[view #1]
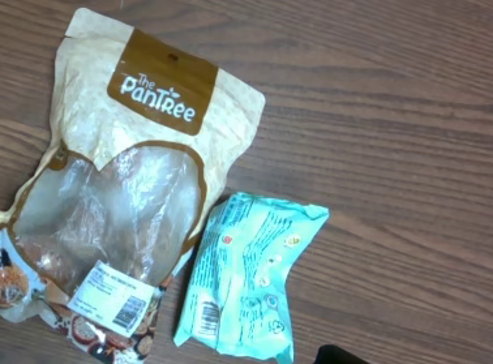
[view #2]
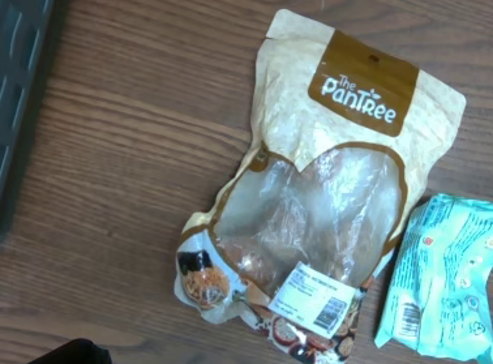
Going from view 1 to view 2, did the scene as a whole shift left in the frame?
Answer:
no
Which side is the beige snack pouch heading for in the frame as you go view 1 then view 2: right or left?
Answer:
right
